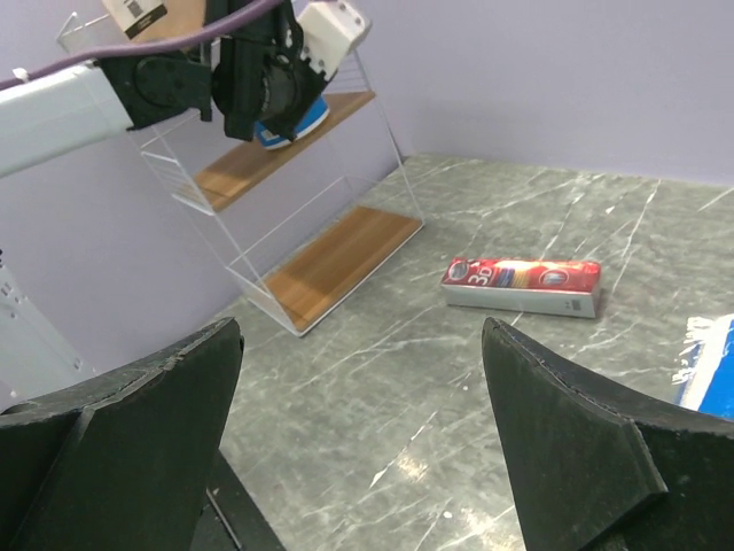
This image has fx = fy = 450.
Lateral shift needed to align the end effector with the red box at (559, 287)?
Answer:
right: 22.1 cm
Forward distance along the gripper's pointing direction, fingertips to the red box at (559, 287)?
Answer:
25.0 cm
